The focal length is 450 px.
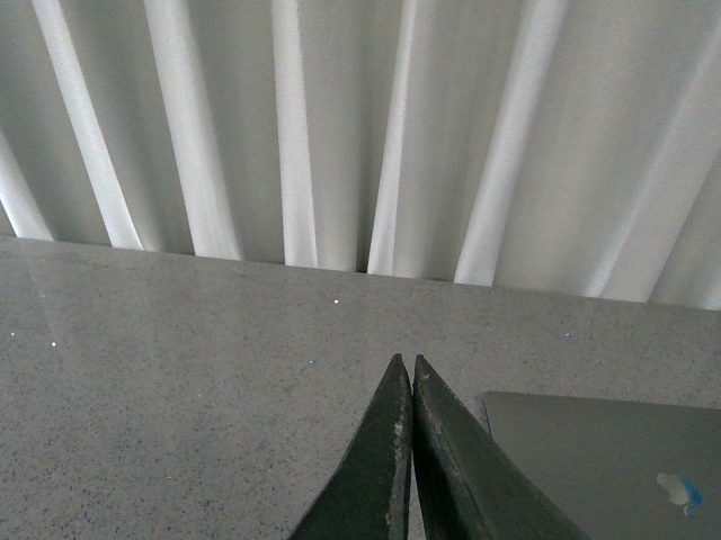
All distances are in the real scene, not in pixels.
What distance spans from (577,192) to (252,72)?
1.496 feet

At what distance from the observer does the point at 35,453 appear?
1.298ft

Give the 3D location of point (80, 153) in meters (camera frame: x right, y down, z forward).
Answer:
(-0.409, -0.181, 0.652)

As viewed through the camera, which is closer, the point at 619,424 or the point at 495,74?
the point at 619,424

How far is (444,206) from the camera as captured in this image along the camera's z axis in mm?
644

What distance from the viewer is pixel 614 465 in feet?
1.342

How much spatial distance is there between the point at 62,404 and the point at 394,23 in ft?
1.777

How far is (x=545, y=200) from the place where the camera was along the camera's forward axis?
0.613m

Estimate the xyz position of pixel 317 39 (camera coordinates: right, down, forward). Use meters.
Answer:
(-0.047, -0.264, 0.496)

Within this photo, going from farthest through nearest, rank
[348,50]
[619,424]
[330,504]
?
[348,50]
[619,424]
[330,504]

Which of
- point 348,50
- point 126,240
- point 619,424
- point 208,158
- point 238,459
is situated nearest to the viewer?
point 238,459

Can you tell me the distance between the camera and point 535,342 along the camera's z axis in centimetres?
56.7

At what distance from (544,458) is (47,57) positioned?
29.88 inches

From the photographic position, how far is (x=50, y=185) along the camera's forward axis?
700mm

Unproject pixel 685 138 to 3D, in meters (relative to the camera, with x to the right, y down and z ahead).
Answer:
(0.376, -0.160, 0.514)

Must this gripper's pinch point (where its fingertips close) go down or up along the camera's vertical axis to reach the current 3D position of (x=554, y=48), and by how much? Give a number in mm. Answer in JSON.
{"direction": "up", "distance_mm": 265}

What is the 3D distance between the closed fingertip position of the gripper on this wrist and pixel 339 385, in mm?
396

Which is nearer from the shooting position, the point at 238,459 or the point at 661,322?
the point at 238,459

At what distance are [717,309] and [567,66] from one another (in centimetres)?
43.2

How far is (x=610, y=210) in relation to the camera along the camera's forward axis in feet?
1.979

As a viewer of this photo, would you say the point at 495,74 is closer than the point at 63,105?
Yes

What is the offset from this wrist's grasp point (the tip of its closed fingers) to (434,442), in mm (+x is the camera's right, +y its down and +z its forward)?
(3, 6, -28)

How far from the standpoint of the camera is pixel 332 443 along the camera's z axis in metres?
0.421

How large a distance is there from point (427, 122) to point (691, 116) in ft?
0.961

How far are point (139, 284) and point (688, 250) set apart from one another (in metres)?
0.776

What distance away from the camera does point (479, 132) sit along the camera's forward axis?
0.582 meters

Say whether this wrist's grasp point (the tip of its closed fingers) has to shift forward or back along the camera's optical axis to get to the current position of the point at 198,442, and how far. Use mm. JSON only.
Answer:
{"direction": "forward", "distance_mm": 312}
